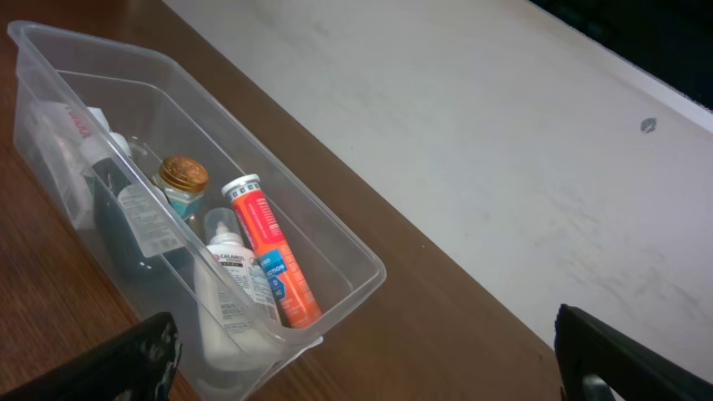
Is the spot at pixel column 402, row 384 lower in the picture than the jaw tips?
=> yes
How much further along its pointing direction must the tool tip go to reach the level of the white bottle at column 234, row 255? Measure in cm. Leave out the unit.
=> 17.9
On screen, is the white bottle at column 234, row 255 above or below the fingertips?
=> above
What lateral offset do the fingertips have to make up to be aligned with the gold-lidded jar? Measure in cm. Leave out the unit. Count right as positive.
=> -15.2
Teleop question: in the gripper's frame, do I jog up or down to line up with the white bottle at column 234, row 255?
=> down
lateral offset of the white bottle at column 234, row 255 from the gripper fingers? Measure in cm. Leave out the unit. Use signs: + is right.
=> -9.9
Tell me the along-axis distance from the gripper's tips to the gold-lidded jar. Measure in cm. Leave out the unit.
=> 22.4
